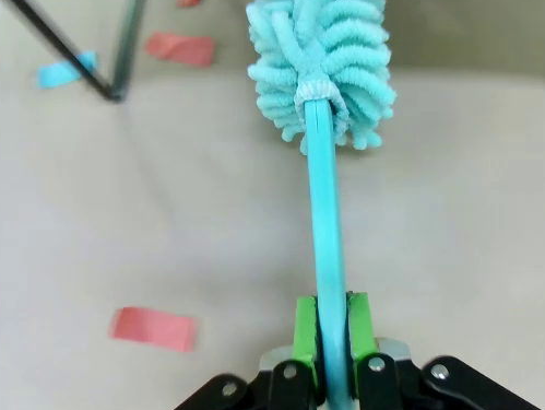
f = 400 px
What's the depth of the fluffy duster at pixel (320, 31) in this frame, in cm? 14.4 centimetres
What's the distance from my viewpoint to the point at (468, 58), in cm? 23.6 centimetres
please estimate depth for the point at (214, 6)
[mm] 255 millimetres
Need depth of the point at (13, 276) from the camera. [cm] 22.6 centimetres
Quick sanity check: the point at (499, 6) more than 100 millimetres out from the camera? yes
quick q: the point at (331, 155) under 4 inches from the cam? no
